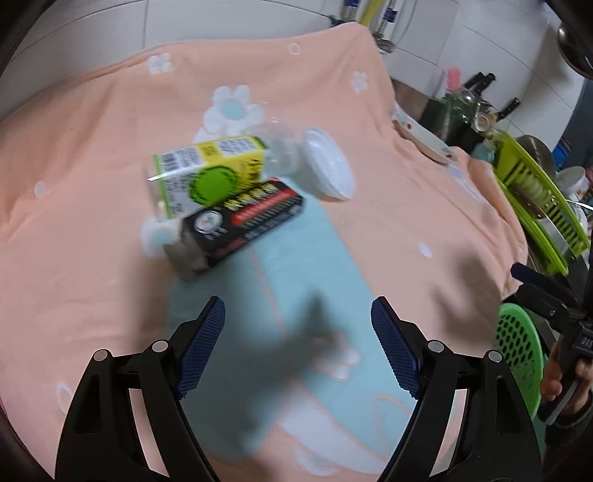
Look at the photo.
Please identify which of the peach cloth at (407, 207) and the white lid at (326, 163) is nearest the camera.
Of the peach cloth at (407, 207) and the white lid at (326, 163), the one in front from the camera's view is the white lid.
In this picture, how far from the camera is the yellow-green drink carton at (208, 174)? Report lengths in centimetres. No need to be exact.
From the lens, the yellow-green drink carton at (208, 174) is about 18 centimetres away.
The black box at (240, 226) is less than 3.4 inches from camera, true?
Nope.
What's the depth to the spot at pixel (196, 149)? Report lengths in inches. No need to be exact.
The depth of the spot at pixel (196, 149) is 7 inches.
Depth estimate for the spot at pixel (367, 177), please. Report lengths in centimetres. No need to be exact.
The camera is separated from the spot at pixel (367, 177) by 30 centimetres.
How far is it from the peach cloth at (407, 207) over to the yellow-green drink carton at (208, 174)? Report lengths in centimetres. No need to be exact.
A string stretched from the peach cloth at (407, 207) to the yellow-green drink carton at (208, 174) would measure 25 centimetres.
